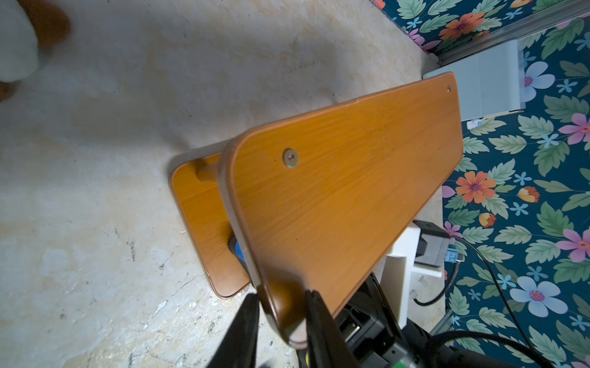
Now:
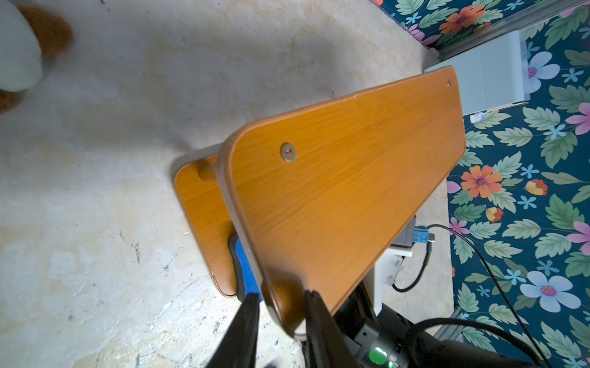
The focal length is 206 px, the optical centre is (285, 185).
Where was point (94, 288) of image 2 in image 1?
[87, 286]
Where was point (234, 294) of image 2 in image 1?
[230, 296]
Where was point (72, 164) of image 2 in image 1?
[67, 159]
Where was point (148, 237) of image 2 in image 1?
[144, 235]
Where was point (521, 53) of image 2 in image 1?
[518, 62]
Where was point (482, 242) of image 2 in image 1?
[475, 246]
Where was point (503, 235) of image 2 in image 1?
[495, 240]
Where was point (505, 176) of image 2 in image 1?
[499, 182]
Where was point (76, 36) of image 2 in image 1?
[74, 26]
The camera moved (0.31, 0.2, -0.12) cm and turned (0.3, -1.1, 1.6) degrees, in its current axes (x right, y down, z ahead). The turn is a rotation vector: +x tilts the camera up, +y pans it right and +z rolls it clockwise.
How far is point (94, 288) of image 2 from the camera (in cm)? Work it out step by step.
Match in image 1: (87, 286)
Lens distortion: small
With the camera's turn undone = (87, 286) rotated by (-0.3, 1.1, -1.6) degrees = (97, 291)
Disparity in x = 97 - 94 = 3 px, too small to triangulate
Estimated depth ≈ 16.0 cm
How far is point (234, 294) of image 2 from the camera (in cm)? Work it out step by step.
Match in image 1: (230, 296)
Lens distortion: small, but non-square pixels can throw off triangulation
Estimated depth ≈ 22.0 cm
